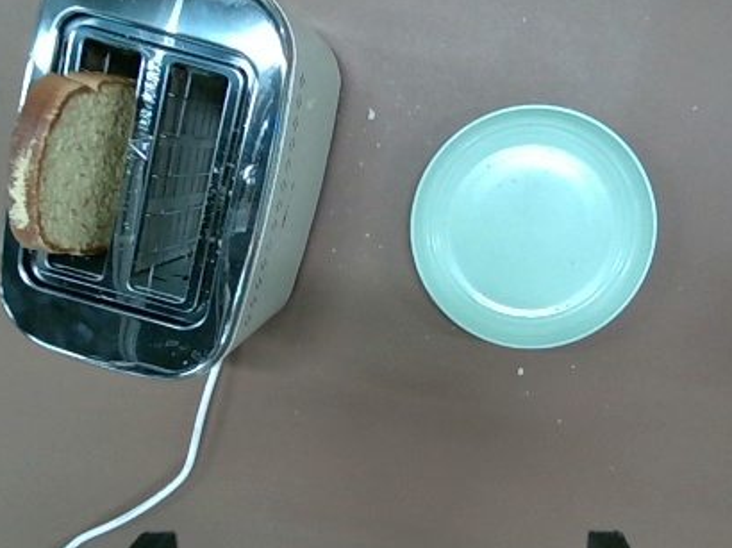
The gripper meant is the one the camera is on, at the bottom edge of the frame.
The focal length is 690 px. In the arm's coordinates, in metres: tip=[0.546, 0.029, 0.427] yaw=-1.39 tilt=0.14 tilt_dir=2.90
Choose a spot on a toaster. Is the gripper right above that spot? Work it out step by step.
Toaster: pixel (263, 152)
Spot straight below the gripper: (444, 251)
Offset right in the image ≈ -0.099 m
Offset up in the image ≈ 0.087 m
Image right, in the arm's axes = (cos(yaw), sin(yaw)) = (cos(-1.39), sin(-1.39)) = (0.180, -0.984)
Image up, in the arm's axes = (-sin(yaw), cos(yaw)) = (0.984, 0.180)
Move = offset right * image right + offset up * image up = -0.099 * (0.180, -0.984) + 0.087 * (0.984, 0.180) = (0.068, 0.113) m
New position = tip + move = (0.546, 0.029) + (0.068, 0.113) = (0.614, 0.142) m
Length of the move = sqrt(0.068^2 + 0.113^2) = 0.132 m
Lined up (within 0.02 m)? 0.132 >= 0.02, so no
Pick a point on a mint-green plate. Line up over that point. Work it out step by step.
Mint-green plate: pixel (534, 227)
Spot straight below the gripper: (444, 251)
Offset right in the image ≈ 0.074 m
Offset up in the image ≈ 0.018 m
Image right, in the arm's axes = (cos(yaw), sin(yaw)) = (cos(-1.39), sin(-1.39)) = (0.180, -0.984)
Image up, in the arm's axes = (-sin(yaw), cos(yaw)) = (0.984, 0.180)
Move = offset right * image right + offset up * image up = 0.074 * (0.180, -0.984) + 0.018 * (0.984, 0.180) = (0.031, -0.070) m
New position = tip + move = (0.546, 0.029) + (0.031, -0.070) = (0.577, -0.041) m
Length of the move = sqrt(0.031^2 + (-0.070)^2) = 0.077 m
Lined up already (within 0.02 m)? 0.077 >= 0.02, so no
